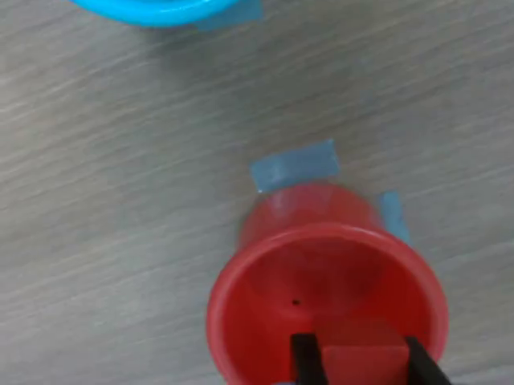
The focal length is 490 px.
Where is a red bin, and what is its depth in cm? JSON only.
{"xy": [316, 254], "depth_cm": 25.8}
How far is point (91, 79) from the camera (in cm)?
23.7
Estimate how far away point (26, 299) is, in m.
0.282
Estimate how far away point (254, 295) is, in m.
0.262
